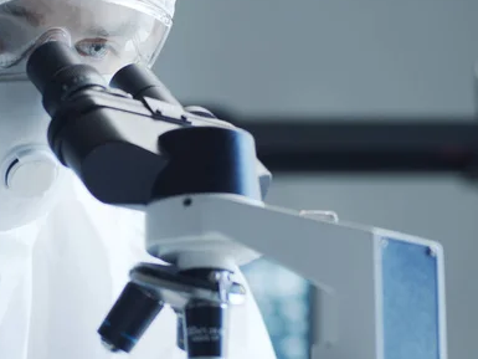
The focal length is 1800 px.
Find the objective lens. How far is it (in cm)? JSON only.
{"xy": [129, 318], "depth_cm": 102.1}
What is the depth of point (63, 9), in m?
1.205
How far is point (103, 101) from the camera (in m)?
1.034
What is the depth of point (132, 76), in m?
1.136
